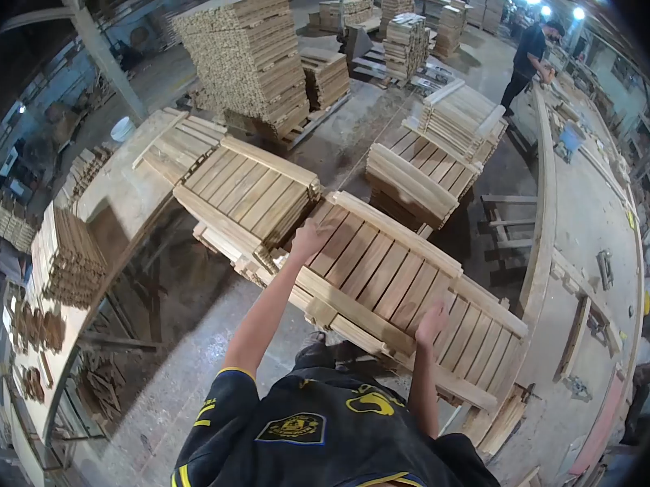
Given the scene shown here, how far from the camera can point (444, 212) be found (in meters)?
0.92

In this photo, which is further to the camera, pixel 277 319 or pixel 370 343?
pixel 370 343

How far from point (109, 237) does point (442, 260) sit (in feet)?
4.42

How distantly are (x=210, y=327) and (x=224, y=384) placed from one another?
134.5 centimetres

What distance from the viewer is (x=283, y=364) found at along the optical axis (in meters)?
1.35

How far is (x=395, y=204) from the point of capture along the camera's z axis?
1.14 metres

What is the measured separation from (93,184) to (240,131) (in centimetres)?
137.3

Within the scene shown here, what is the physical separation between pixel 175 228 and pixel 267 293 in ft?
5.32

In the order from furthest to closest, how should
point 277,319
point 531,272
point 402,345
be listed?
point 531,272, point 402,345, point 277,319

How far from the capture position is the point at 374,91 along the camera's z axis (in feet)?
7.13

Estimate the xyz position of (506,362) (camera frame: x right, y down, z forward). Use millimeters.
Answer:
(575, 363, 559)

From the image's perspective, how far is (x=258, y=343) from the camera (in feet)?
1.26

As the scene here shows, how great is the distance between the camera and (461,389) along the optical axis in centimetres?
54.2

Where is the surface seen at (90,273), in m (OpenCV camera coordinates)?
(-0.963, 0.116, 0.678)

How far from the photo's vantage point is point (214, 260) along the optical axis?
1.56m

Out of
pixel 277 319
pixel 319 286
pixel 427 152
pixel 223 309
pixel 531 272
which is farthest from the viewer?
pixel 223 309

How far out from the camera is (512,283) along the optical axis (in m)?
1.44

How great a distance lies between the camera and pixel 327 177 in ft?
6.00

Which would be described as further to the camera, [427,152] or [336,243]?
[427,152]

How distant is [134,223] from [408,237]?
1.05 meters

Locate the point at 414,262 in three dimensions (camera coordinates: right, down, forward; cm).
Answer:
(24.6, 4.9, 65.2)

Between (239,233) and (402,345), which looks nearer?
(402,345)

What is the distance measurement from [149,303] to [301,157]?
162.1 cm
